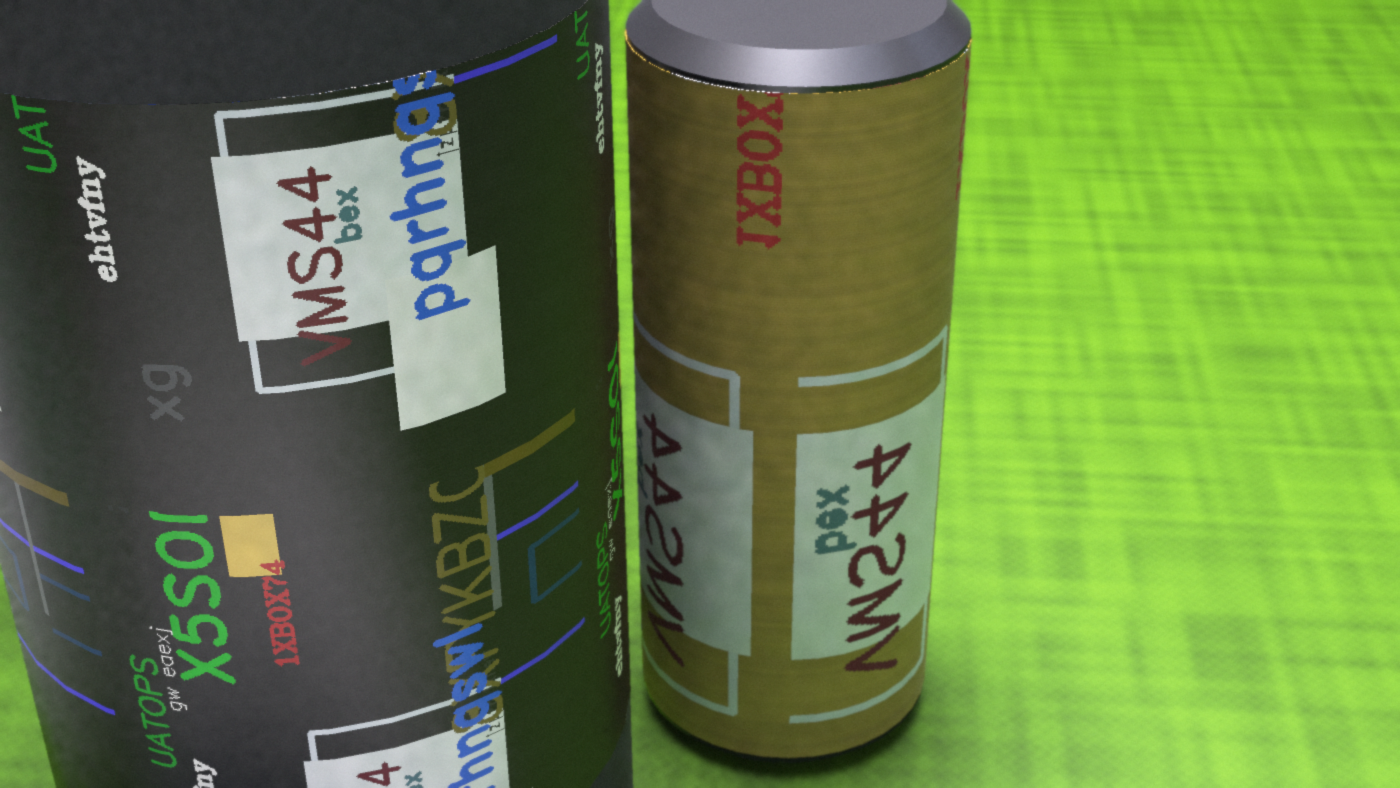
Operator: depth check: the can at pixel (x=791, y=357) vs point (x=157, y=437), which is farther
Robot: can at pixel (x=791, y=357)
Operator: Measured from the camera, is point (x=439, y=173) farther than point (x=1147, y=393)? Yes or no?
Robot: No
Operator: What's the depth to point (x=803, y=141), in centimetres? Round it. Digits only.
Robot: 26
